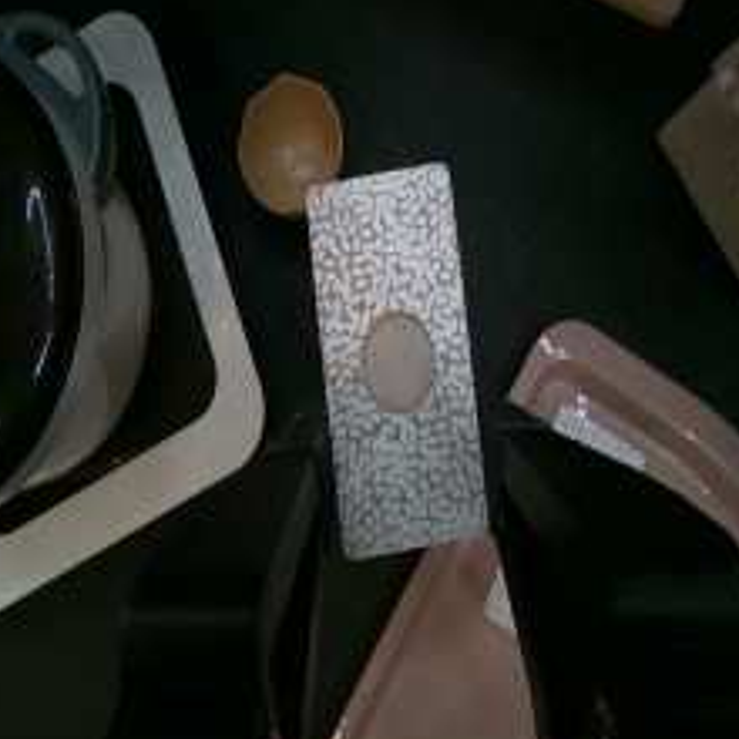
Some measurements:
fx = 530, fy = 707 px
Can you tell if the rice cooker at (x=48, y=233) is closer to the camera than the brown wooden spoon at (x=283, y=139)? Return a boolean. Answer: True
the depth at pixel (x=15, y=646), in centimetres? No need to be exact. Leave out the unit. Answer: 23
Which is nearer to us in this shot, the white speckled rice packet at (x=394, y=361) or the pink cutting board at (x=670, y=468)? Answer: white speckled rice packet
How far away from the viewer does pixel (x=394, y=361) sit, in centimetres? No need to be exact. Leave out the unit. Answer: 12
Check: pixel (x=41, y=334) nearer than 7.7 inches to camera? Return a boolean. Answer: True
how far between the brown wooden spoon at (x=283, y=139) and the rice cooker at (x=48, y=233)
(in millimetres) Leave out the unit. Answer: 107
